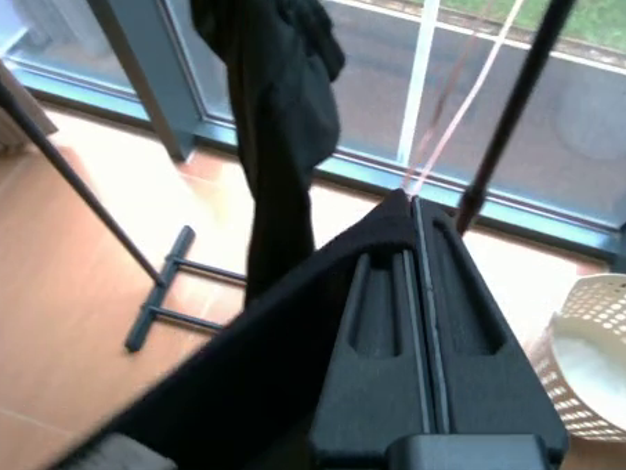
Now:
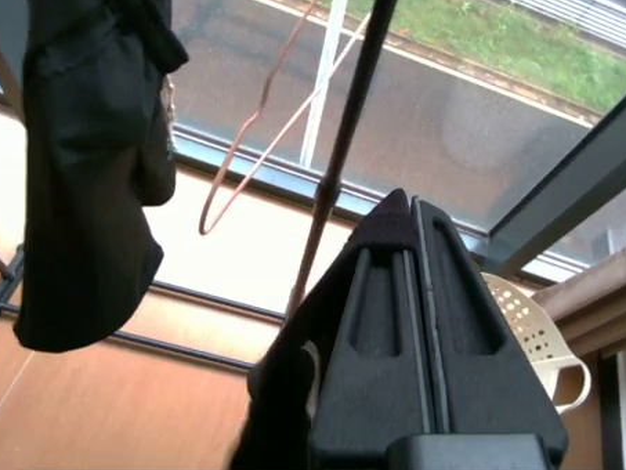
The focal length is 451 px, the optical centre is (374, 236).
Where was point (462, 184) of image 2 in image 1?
[588, 178]
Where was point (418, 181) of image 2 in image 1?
[537, 177]
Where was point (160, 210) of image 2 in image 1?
hidden
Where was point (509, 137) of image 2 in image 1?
out of view
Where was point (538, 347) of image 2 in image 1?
out of view
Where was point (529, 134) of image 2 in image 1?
out of view
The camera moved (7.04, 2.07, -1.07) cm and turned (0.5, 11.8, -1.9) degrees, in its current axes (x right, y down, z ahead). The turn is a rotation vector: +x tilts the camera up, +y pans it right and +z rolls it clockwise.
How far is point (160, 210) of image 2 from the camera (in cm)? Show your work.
Same point in image 1: hidden, so can't triangulate
Estimated depth ≈ 135.9 cm
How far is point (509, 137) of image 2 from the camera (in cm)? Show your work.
Same point in image 1: out of view, so can't triangulate
Estimated depth ≈ 119.3 cm
